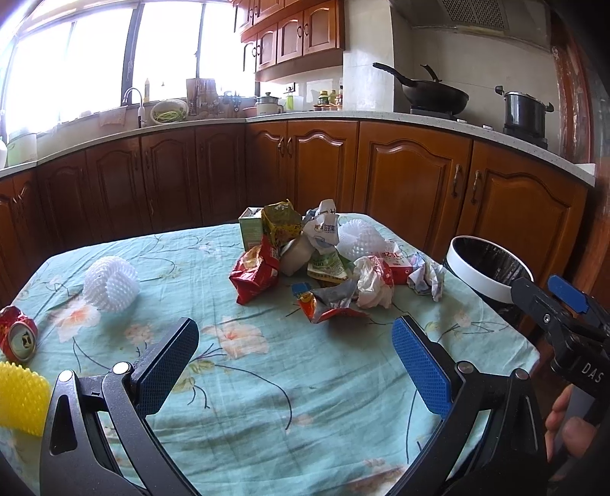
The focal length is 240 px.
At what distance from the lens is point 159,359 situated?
72 millimetres

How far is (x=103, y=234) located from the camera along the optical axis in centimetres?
106.8

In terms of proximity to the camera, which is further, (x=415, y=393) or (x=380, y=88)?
(x=380, y=88)

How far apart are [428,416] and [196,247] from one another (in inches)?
16.41

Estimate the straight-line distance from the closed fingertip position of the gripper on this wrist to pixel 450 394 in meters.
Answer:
0.093

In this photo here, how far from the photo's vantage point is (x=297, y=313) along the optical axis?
0.264m

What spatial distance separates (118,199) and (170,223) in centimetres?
38.1

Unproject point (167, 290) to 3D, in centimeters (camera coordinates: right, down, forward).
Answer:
(-17.4, 5.5, 28.8)

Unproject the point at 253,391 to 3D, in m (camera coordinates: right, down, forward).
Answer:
(-0.034, 0.119, 0.171)

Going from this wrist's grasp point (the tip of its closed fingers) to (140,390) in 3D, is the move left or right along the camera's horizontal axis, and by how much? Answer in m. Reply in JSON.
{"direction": "left", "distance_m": 0.052}

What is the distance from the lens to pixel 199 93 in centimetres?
137.0

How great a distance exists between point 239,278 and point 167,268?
0.481ft

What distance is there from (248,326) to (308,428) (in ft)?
0.421

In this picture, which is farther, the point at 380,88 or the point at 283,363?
the point at 380,88

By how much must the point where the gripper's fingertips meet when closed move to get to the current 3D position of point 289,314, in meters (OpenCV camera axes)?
(-0.004, 0.038, 0.133)

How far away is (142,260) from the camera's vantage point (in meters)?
0.349

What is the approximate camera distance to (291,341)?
0.745 ft

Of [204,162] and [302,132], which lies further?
[204,162]

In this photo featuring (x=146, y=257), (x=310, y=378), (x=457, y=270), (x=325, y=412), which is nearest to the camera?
(x=325, y=412)

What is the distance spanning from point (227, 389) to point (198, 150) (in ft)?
4.707

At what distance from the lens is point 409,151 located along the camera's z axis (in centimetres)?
69.1

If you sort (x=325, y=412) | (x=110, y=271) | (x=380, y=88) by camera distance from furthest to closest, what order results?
(x=380, y=88) > (x=110, y=271) > (x=325, y=412)

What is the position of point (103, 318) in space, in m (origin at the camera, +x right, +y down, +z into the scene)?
(-0.246, 0.088, 0.221)

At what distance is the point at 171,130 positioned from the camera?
1.116m

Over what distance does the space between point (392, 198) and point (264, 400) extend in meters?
0.822

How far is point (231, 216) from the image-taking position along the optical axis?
64.15 inches

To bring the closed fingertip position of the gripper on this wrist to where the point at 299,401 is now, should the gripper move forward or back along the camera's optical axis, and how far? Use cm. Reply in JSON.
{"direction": "forward", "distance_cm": 3.4}
